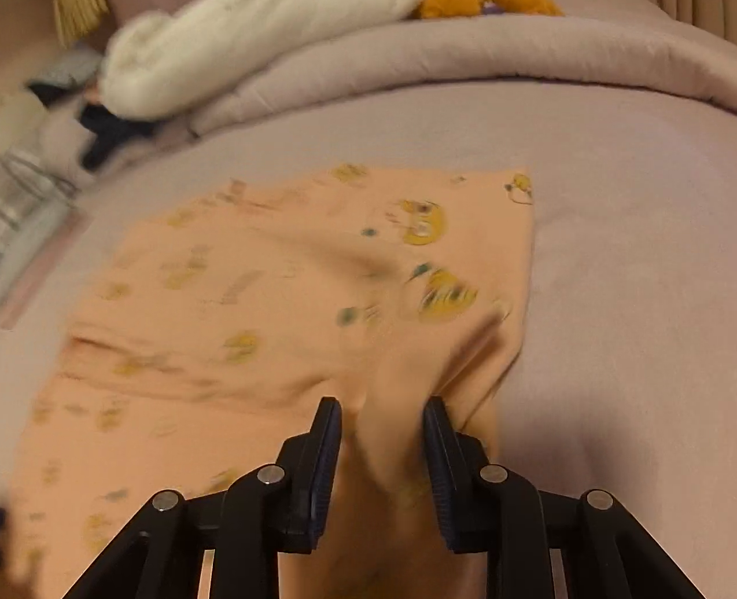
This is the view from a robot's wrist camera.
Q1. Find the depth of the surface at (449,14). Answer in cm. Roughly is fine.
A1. roughly 35 cm

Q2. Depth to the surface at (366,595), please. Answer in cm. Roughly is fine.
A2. roughly 9 cm

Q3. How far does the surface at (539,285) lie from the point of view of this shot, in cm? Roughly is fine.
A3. roughly 14 cm

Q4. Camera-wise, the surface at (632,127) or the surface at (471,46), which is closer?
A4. the surface at (632,127)

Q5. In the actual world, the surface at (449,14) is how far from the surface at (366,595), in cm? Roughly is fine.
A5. roughly 55 cm

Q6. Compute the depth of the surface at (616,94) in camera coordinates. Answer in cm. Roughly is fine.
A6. roughly 26 cm

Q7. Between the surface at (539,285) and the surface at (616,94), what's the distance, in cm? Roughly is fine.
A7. roughly 30 cm

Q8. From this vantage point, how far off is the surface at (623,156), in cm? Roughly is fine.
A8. roughly 19 cm

